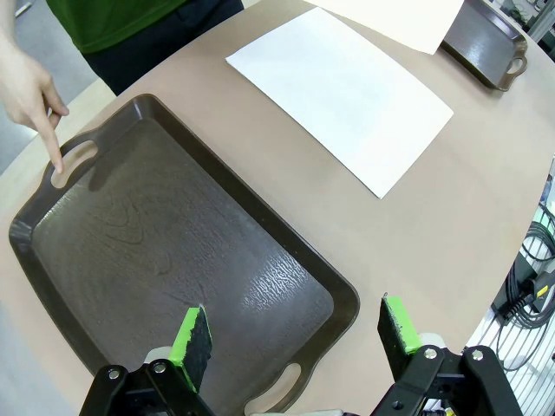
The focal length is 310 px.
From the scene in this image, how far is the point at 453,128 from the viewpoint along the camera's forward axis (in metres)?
0.424

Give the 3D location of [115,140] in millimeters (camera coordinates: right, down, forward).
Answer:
(-217, -96, 378)

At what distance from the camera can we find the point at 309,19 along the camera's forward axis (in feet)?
1.518

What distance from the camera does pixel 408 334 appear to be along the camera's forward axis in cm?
10.8

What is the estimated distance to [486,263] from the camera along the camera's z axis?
1.220 feet

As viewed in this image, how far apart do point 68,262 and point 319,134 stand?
367 millimetres

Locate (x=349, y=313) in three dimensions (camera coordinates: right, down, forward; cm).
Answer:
(8.0, 11.1, 32.5)

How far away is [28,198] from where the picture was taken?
0.353m

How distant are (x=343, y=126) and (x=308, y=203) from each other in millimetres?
121

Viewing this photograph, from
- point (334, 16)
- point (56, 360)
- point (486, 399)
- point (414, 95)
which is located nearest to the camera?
point (486, 399)

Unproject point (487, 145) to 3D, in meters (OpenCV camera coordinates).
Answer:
(0.343, -0.109, 0.422)

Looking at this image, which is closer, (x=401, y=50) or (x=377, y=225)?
(x=377, y=225)

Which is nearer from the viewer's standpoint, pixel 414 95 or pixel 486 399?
pixel 486 399

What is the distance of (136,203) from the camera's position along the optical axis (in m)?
0.359

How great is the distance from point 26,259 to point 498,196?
0.689m

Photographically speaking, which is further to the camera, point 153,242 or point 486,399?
point 153,242

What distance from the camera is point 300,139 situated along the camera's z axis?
15.69 inches

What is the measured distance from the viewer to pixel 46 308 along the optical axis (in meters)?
0.298

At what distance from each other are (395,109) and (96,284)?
46.8cm

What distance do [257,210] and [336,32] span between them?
0.336 metres

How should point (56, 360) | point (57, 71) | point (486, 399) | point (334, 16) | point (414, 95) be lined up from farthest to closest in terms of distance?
point (57, 71)
point (334, 16)
point (414, 95)
point (56, 360)
point (486, 399)

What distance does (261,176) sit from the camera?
0.382 metres

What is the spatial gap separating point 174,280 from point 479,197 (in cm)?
43.0
